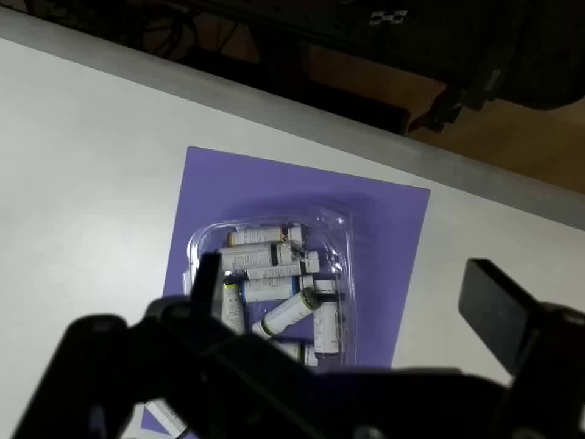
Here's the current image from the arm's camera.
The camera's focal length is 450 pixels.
Distance (point <287, 327>, the purple mat at <392, 231>) = 0.148m
Distance (point <331, 311>, point <6, 246>) = 0.379m
Distance (point <153, 153>, point <211, 189>) = 0.076m
Distance (point <20, 34>, point <486, 285>) = 0.546m
closer to viewer point <486, 285> vs point <20, 34> = point <486, 285>
depth at the purple mat at <392, 231> = 0.478m
viewer distance to point <287, 327> = 0.460m
